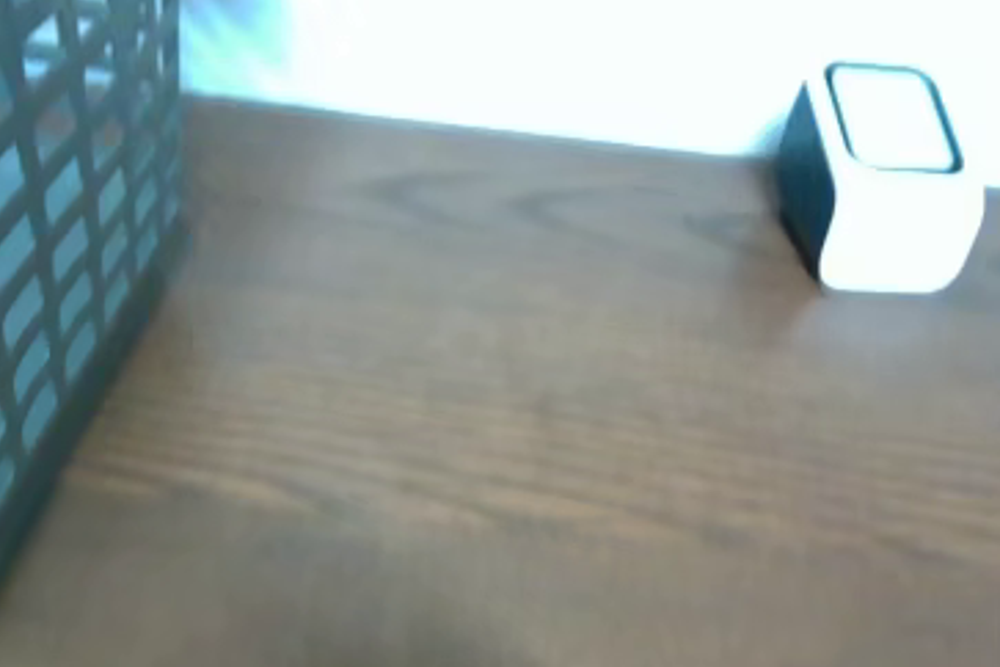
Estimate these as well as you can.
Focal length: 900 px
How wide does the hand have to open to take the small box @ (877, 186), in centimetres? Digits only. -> 10.9
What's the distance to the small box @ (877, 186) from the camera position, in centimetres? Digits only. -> 47.9
